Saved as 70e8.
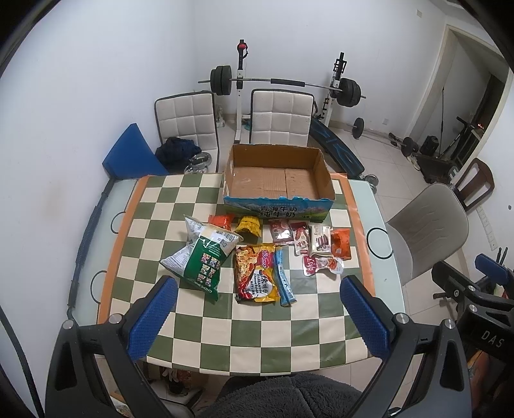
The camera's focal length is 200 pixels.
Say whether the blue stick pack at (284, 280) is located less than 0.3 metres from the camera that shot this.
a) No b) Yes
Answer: a)
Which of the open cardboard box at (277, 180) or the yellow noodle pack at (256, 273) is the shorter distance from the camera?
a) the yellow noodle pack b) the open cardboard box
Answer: a)
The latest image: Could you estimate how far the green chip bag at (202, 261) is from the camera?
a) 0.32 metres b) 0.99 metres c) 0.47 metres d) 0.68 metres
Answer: c)
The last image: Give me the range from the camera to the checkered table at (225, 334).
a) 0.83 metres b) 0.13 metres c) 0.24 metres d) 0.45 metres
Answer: d)
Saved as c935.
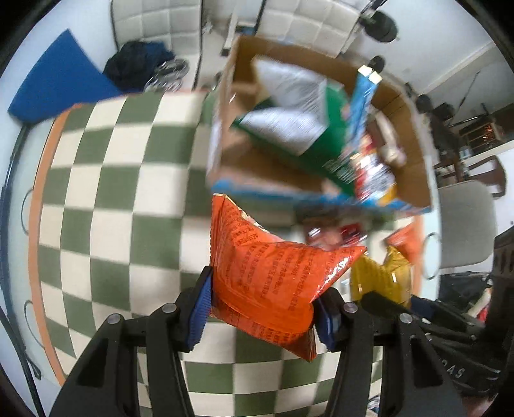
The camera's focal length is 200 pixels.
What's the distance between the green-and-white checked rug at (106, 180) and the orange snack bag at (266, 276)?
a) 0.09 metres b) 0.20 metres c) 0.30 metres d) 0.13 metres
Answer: c)
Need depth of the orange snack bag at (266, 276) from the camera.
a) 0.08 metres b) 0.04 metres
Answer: a)
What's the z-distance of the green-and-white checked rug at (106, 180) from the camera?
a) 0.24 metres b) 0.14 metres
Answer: a)
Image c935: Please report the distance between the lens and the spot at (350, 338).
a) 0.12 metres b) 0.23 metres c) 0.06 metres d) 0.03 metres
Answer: c)
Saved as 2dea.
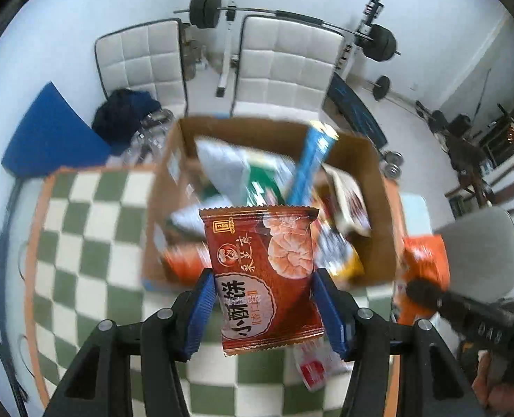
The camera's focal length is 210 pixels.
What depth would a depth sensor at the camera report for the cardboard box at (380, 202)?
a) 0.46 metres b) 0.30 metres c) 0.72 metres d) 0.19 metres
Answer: b)
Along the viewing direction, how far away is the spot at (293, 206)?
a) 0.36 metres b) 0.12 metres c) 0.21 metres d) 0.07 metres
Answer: b)
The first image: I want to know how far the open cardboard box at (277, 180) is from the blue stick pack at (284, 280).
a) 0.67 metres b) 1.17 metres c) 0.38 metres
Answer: c)
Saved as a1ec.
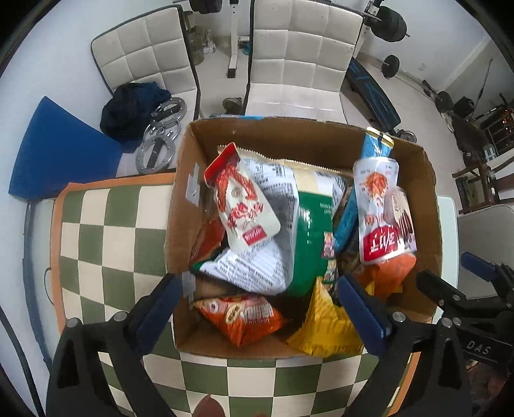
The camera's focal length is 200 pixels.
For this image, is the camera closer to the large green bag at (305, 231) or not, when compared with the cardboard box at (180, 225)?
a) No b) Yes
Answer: b)
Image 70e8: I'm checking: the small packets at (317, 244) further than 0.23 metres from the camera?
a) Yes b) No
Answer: a)
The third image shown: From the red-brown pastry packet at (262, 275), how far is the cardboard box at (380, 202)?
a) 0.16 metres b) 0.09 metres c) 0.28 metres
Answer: c)
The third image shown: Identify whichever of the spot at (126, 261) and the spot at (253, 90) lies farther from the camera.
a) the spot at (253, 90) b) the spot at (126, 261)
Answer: a)
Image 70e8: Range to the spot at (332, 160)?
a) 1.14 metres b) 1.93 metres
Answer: b)
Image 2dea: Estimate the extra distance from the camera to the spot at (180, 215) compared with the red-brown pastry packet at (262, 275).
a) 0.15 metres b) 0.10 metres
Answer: a)
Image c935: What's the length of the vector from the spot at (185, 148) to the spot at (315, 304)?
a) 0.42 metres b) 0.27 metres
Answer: b)
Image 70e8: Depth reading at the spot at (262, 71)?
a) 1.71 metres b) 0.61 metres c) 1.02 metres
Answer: a)
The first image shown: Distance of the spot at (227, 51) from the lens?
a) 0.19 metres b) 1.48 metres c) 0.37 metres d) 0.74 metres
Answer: b)
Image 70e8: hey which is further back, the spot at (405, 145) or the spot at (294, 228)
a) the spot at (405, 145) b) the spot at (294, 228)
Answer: a)
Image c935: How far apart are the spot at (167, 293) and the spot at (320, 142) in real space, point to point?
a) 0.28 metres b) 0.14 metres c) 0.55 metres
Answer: a)
